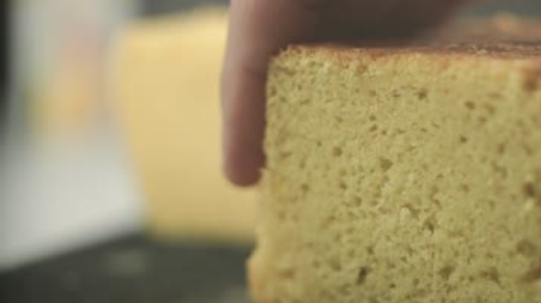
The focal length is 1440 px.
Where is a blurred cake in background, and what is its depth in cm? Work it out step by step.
Location: (178, 126)
Edges: (159, 17), (202, 238)
Span in the image = sqrt((202 - 159)^2 + (238 - 17)^2) = 225 px
Actual span ≈ 6.8 cm
Distance from the camera = focal length * actual span / span in the image = 1440 * 6.8 / 225 = 43.5 cm
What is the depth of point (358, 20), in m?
0.34
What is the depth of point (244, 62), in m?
0.31
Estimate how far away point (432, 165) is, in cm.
28.7
